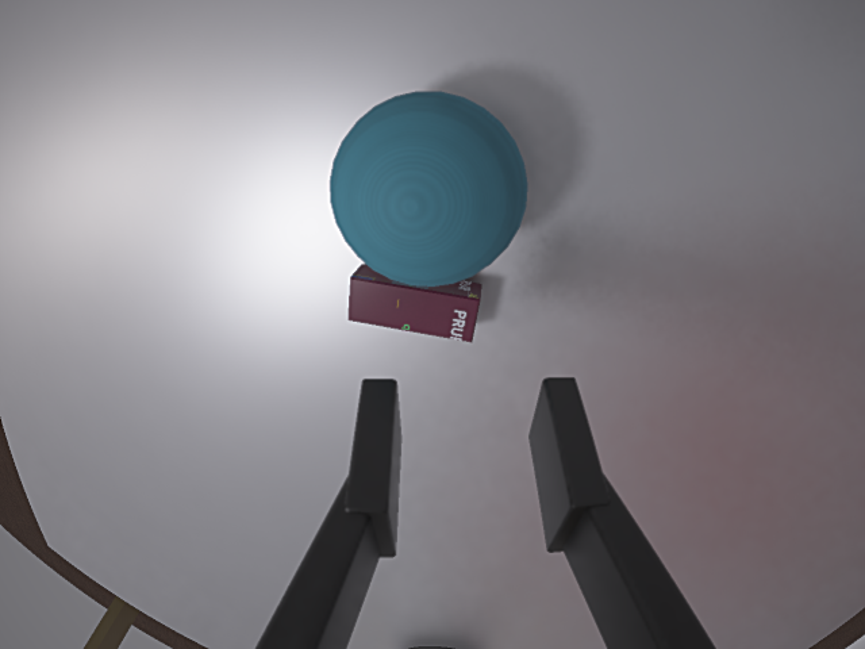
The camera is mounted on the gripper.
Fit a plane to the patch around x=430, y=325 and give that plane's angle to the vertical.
Approximately 90°
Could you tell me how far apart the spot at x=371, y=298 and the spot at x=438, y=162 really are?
Approximately 8 centimeters
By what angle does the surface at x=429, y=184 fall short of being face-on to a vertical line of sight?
Approximately 11°
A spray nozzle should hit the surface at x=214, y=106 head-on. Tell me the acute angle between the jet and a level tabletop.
Approximately 90°
